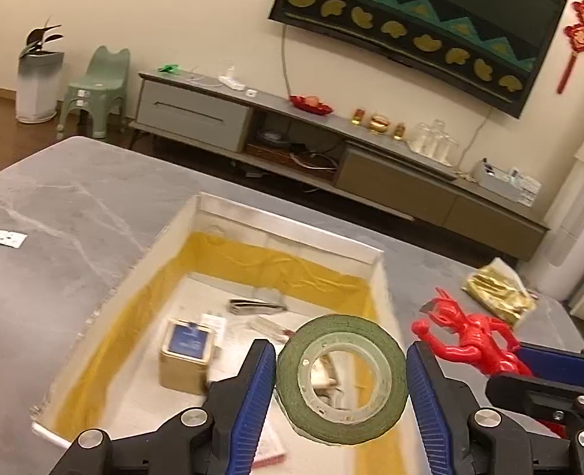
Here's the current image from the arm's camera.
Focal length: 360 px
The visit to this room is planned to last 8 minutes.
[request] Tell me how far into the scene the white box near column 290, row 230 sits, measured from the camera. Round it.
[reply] 0.40 m.
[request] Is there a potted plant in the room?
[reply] Yes, at the upper left.
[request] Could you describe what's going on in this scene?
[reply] A gripper holds a green ring over an open white container with yellow along its inner sides and a few small items in it. The container sits on a grey marbled table, with a shiny red figure to the right. Behind it are a long low cabinet, a wall-mounted screen and a potted plant.
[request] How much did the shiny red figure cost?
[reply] I can't tell the red figure's price from the photo.
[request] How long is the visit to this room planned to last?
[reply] The visit is planned to last 8 minutes.
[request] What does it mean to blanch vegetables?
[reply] Boil briefly, then cool in ice water.
